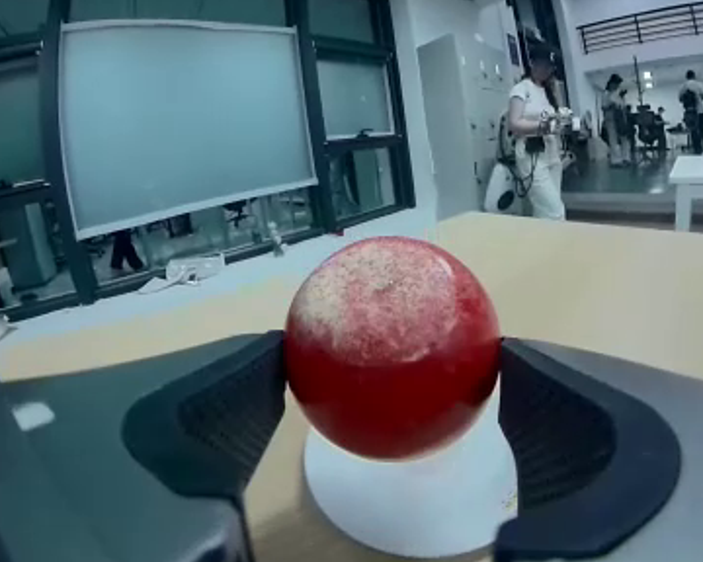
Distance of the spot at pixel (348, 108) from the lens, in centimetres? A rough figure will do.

about 211 cm

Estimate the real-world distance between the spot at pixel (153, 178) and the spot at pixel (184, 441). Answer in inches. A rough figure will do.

about 77 in

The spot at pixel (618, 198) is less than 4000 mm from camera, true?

yep

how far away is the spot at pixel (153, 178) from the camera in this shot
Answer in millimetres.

about 1545 mm

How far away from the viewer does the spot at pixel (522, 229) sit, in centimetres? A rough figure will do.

about 51 cm

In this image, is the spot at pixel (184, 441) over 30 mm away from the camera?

yep

